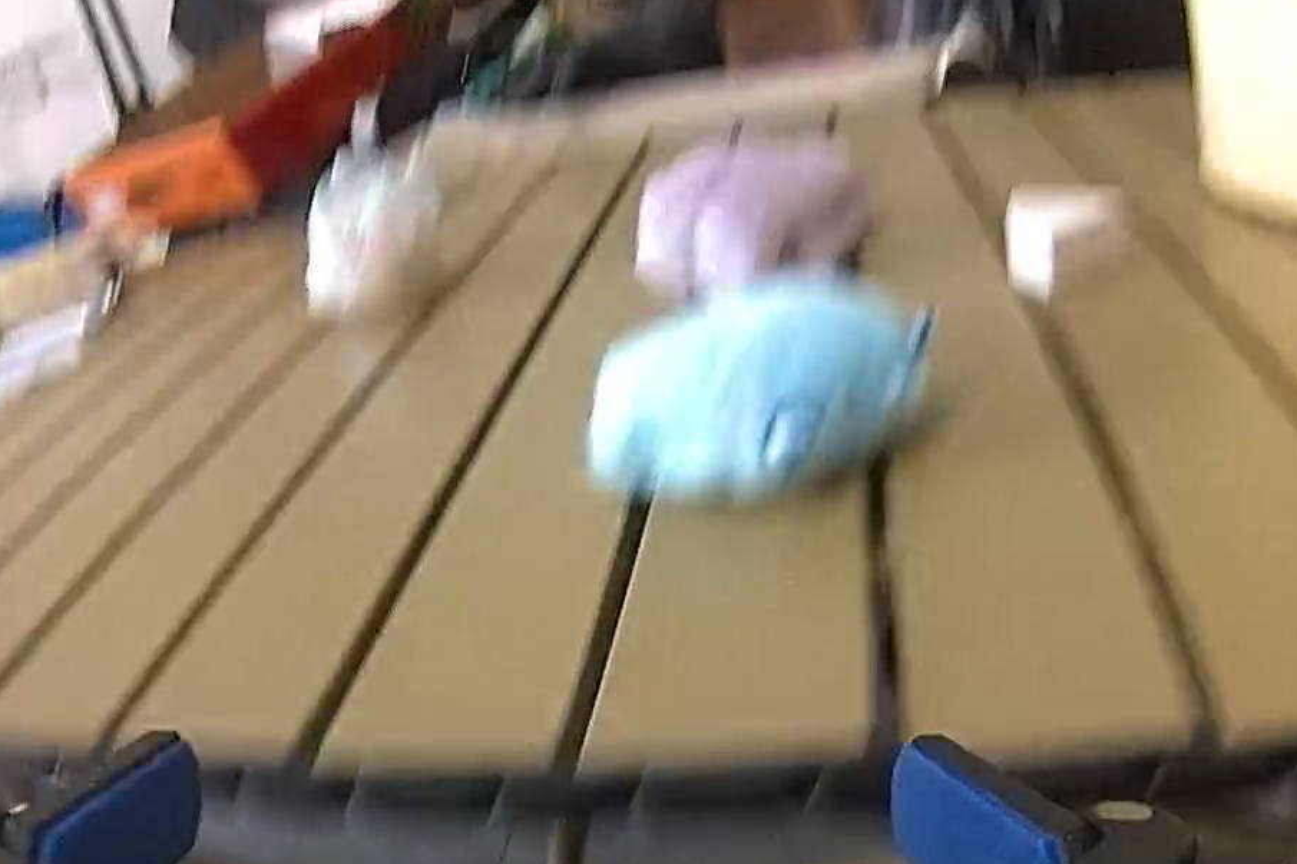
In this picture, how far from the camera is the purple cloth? 14.0 inches
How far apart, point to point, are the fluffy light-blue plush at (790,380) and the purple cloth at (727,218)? 5.2 inches
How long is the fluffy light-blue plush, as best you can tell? 3.3 inches
